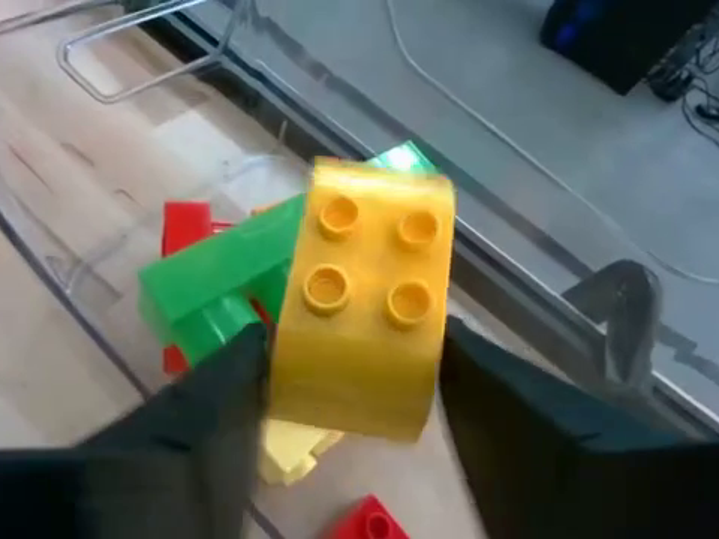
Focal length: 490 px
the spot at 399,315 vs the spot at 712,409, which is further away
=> The spot at 712,409 is more distant.
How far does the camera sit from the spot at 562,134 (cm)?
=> 199.2 centimetres from the camera.
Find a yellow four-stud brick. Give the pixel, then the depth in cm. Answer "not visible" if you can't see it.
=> 369,300, 9.8 centimetres
